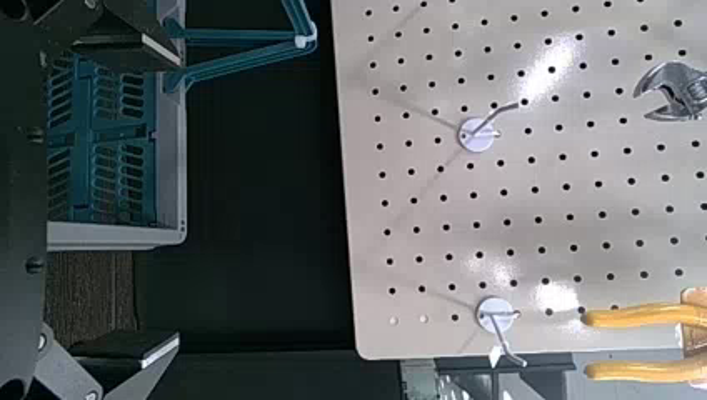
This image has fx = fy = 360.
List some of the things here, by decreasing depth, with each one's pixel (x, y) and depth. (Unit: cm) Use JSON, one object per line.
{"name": "white pegboard hook", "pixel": [477, 135], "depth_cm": 35.1}
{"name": "white pegboard", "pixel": [504, 149], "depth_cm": 35.1}
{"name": "white pegboard hook", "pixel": [496, 315], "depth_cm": 33.8}
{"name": "teal plastic basket", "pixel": [100, 120], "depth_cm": 28.3}
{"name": "silver adjustable wrench", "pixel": [684, 87], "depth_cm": 25.1}
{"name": "yellow handled pliers", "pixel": [691, 319], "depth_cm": 23.6}

